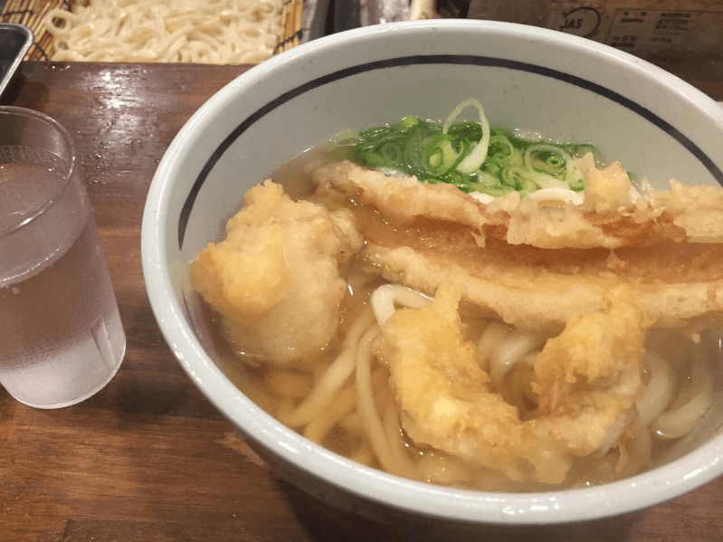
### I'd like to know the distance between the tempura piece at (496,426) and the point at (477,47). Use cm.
16.2 cm

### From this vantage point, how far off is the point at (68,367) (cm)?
32.3 cm

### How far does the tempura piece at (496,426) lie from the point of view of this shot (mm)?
256 mm

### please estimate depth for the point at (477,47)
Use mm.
345 mm

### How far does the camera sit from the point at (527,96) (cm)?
35.7 cm

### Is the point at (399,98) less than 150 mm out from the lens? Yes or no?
no

